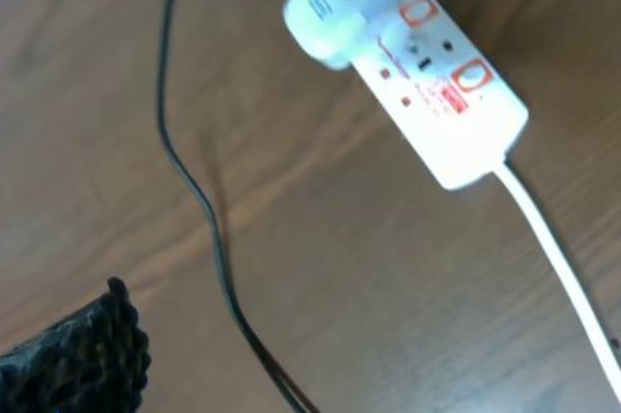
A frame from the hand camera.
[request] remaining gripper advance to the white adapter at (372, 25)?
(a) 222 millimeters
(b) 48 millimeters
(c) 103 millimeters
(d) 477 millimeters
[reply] (a)
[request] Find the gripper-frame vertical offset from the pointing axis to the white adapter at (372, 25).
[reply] up: 9 millimeters
